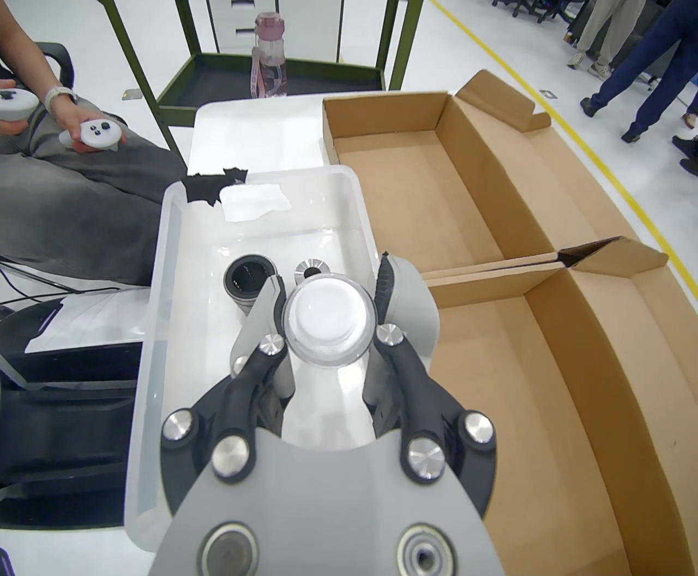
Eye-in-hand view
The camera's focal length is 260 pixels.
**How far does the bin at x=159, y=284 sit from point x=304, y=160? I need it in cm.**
~30.6 cm

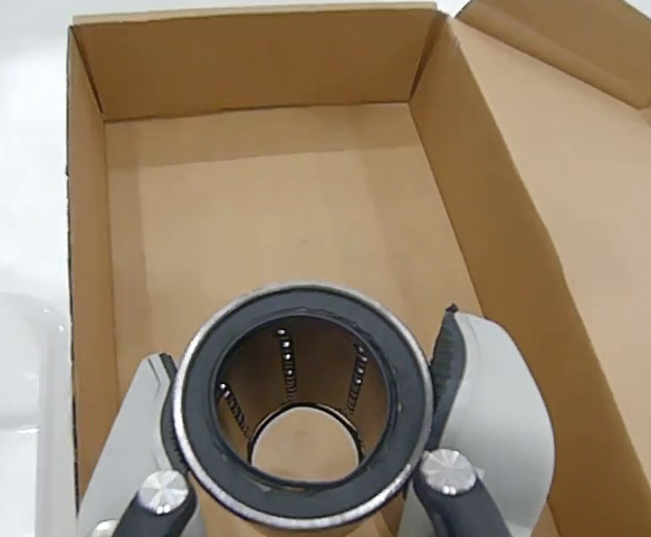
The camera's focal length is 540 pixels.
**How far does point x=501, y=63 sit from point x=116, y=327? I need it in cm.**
~27.1 cm

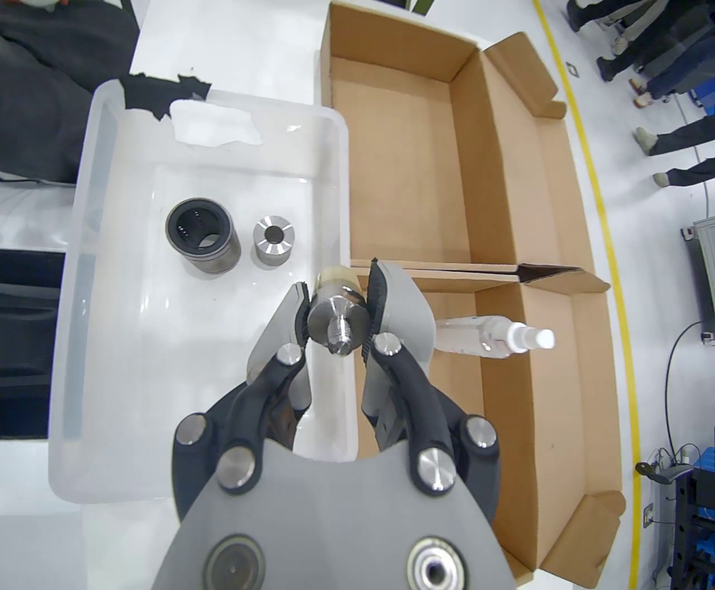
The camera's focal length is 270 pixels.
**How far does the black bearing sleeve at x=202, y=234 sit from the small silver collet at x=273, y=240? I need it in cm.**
~7.5 cm

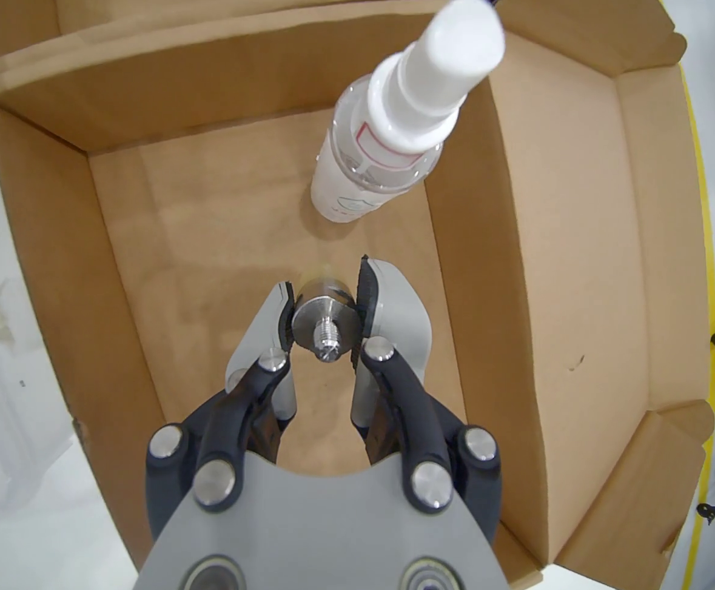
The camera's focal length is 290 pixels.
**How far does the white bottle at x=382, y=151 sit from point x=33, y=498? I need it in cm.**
~31.4 cm

